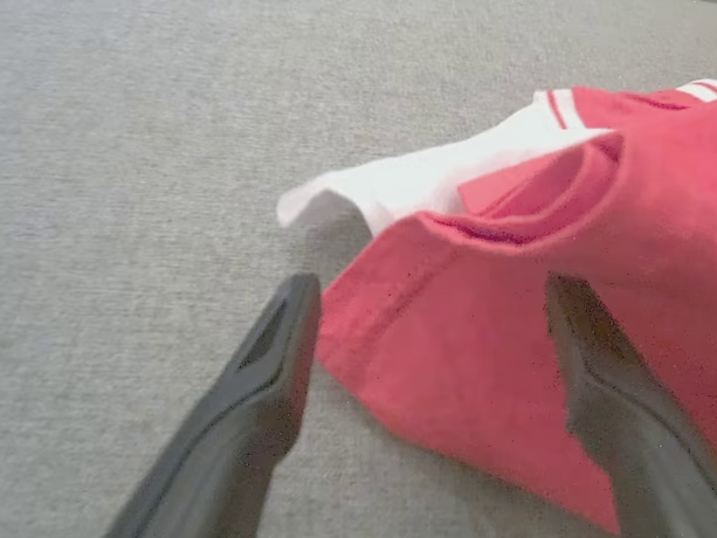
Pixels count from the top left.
<question>Roughly how far is point (x=39, y=297) from point (x=241, y=202) in the actual scene? Tell me briefly.</question>
<answer>The distance is about 6.1 centimetres.</answer>
<question>Am I right that point (x=85, y=402) is closer to the camera than point (x=241, y=202), or not?</question>
<answer>yep</answer>
<question>Say which is more distant from the camera: point (x=0, y=54) or point (x=350, y=223). Tell me briefly.</question>
<answer>It's point (x=0, y=54).</answer>
<question>please estimate depth for point (x=421, y=13)
Tell me briefly.</question>
<answer>Somewhere near 28.3 centimetres.</answer>
